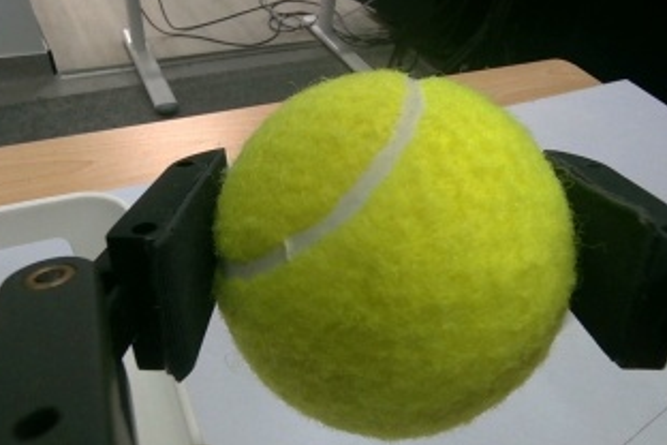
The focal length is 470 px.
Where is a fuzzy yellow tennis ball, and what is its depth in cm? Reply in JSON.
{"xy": [392, 253], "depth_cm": 7.1}
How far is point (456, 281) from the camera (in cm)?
7.1
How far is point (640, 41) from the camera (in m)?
1.200
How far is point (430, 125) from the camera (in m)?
0.076
